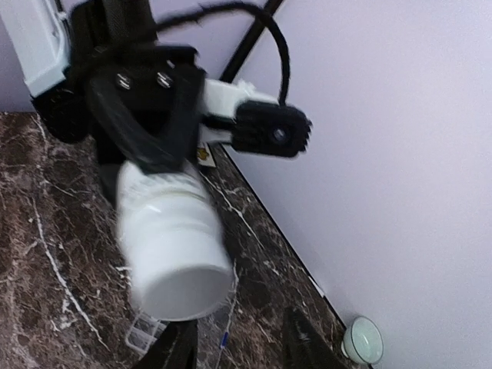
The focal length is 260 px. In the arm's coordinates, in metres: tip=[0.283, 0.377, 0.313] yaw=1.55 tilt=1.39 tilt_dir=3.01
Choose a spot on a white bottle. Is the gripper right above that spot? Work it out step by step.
White bottle: pixel (167, 227)
Where the gripper would land: below the image
Offset right in the image ≈ -0.041 m
Offset up in the image ≈ 0.005 m
Image right, in the arm's axes = (cos(yaw), sin(yaw)) = (cos(1.55), sin(1.55)) = (0.021, 1.000)
Image up, in the arm's axes = (-sin(yaw), cos(yaw)) = (-1.000, 0.021)
Move = offset right × image right + offset up × image up = -0.041 × (0.021, 1.000) + 0.005 × (-1.000, 0.021) = (-0.006, -0.041) m
Target = tip + move = (0.283, 0.377) + (-0.006, -0.041) = (0.277, 0.336) m
Distance to move = √((-0.006)² + (-0.041)²) = 0.041 m
Lined up (within 0.02 m)? 0.041 ≥ 0.02, so no
